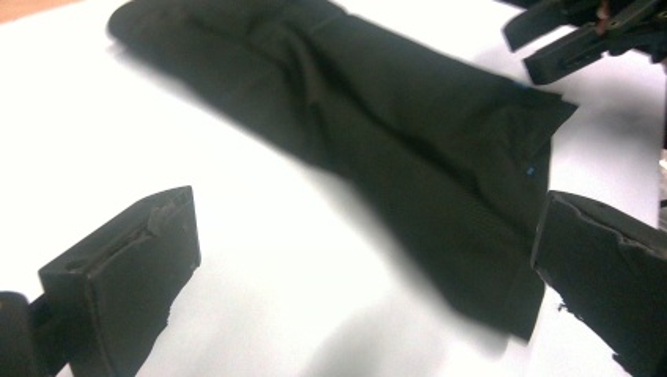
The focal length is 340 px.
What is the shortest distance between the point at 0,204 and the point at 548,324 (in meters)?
0.293

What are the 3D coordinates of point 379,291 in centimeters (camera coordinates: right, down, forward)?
(2.4, 5.2, 17.4)

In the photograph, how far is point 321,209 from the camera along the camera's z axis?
7.90 inches

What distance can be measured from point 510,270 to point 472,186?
60mm

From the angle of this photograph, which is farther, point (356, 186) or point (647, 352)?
point (356, 186)

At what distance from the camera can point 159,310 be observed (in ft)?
0.235

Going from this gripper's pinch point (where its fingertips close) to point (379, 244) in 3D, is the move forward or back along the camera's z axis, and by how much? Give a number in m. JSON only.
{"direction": "forward", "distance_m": 0.077}

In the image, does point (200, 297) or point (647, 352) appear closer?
point (647, 352)

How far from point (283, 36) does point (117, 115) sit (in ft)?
0.499

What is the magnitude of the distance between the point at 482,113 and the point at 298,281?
0.195 metres

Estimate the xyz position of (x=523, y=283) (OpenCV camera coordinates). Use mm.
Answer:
(97, 49, 174)

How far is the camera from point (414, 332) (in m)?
0.163

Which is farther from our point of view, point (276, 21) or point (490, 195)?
point (276, 21)

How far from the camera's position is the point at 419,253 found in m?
0.188

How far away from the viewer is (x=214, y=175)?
0.682 feet

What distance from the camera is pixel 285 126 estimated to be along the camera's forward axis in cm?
23.1

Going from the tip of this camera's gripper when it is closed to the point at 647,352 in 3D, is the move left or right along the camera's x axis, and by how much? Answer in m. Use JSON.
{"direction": "right", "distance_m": 0.046}

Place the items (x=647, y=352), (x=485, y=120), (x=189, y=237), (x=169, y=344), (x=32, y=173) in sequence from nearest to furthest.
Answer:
(x=647, y=352), (x=189, y=237), (x=169, y=344), (x=32, y=173), (x=485, y=120)

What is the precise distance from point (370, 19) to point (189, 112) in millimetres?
215

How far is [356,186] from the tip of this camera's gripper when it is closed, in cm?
10.1

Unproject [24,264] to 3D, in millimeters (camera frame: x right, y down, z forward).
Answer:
(-148, 36, 162)

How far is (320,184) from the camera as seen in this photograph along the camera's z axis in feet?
0.695

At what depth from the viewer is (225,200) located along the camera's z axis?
0.648 feet

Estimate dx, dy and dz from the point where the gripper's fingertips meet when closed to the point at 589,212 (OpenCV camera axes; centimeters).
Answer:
(4.5, -0.2, -4.1)

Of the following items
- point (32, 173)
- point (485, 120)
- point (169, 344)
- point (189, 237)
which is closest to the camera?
point (189, 237)

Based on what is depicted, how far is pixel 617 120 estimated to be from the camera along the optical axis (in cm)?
29.0

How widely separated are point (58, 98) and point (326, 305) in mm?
234
